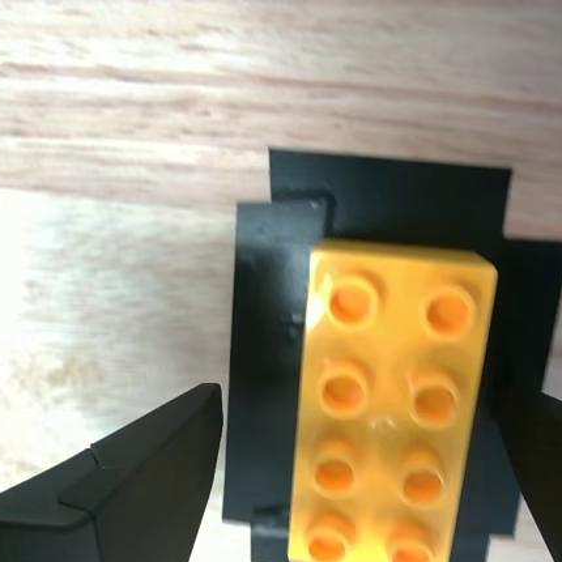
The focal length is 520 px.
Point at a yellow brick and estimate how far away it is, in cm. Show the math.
Pixel: (399, 314)
Opposite edges: (300, 405), (472, 419)
Apparent size = sqrt((472 - 300)^2 + (419 - 405)^2) = 173 px
Physical size: about 3.3 cm
Depth = focal length * physical size / apparent size = 520 * 3.3 / 173 = 9.9 cm
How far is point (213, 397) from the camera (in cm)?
10.0
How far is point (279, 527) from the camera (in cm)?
13.2
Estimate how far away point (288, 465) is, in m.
0.128
